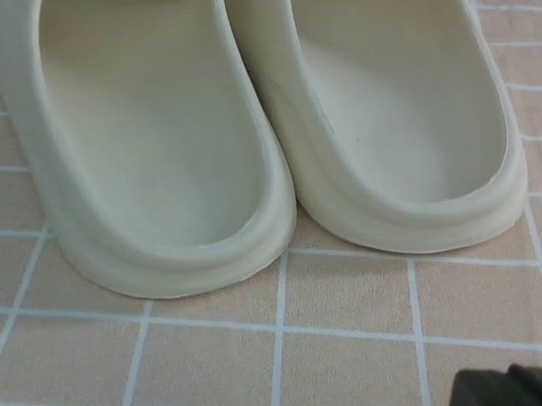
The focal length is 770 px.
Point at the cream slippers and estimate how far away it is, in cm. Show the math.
Position in the image: (248, 90)
Edge pixels: (14, 128), (485, 45)
Span in the image = sqrt((485 - 14)^2 + (128 - 45)^2) = 478 px
Real span ≈ 19.8 cm
Depth = focal length * real span / span in the image = 770 * 19.8 / 478 = 31.9 cm
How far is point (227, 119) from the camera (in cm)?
30.9
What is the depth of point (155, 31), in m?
0.363
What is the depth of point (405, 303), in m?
0.279
